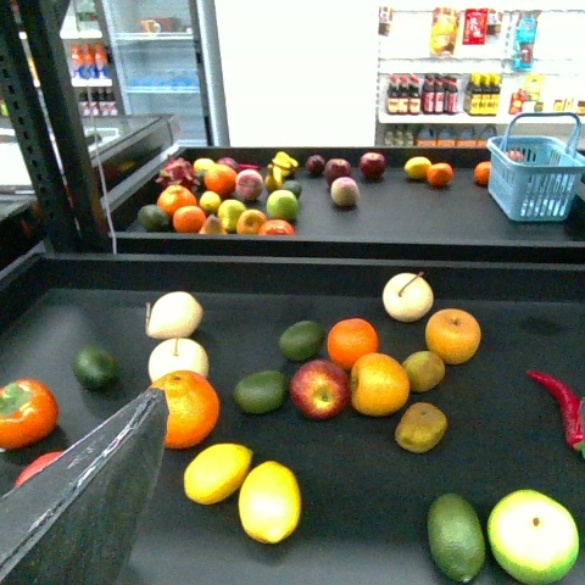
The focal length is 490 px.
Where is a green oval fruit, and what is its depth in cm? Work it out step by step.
Position in the image: (455, 536)
Edge pixels: (428, 541), (483, 534)
Apparent size = √((483 − 428)² + (541 − 534)²) = 55 px
True size ≈ 5.6 cm
Distance = focal length × true size ÷ apparent size = 490 × 5.6 ÷ 55 = 49.9 cm
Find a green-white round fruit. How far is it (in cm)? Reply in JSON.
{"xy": [531, 536], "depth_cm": 46.8}
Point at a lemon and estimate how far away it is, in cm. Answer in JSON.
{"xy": [269, 501], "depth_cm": 51.0}
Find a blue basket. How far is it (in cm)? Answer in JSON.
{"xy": [534, 179], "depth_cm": 132.9}
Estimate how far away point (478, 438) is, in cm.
64.1
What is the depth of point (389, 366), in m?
0.666
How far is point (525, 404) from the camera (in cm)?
69.5
